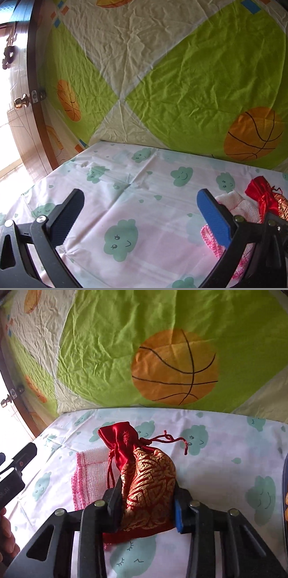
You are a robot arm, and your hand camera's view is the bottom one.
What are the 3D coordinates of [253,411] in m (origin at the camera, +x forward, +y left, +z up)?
(0.195, -0.207, 0.046)

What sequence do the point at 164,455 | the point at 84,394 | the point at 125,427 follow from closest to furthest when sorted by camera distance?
the point at 164,455, the point at 125,427, the point at 84,394

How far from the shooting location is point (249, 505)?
99 millimetres

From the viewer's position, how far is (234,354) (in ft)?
0.45

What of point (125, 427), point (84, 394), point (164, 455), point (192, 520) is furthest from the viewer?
point (84, 394)

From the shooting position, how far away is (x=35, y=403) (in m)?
0.54

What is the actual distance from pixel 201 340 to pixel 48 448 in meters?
0.39

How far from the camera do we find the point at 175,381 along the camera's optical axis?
21.2cm

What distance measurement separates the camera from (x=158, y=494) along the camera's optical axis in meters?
0.08

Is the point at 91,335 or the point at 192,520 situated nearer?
the point at 192,520

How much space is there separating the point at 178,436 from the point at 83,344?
9.83 inches

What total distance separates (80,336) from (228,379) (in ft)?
0.91

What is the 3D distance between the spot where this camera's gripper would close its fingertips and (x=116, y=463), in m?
0.04

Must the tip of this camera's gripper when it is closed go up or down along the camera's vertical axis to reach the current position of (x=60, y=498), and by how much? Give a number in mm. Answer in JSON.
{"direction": "down", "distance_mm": 54}

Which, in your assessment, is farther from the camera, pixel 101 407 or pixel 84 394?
pixel 101 407

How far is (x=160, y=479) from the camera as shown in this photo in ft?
0.30

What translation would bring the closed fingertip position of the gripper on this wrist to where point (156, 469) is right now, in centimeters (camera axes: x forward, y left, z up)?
(-3.2, -0.6, 1.9)

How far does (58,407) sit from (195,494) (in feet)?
1.75

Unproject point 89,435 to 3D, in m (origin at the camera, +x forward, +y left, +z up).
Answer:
(0.285, 0.121, -0.002)

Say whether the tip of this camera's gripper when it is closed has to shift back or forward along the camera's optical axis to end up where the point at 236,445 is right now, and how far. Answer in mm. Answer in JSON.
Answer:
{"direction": "forward", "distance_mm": 40}

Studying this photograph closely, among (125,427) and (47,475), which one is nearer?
(125,427)

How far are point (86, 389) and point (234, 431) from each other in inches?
12.76

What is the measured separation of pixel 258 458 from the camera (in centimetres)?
13.7

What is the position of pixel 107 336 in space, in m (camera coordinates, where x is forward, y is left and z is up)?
(0.181, 0.062, 0.166)

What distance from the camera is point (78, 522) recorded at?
0.06m

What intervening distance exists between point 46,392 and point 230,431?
0.56 m

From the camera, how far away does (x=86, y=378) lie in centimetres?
26.9
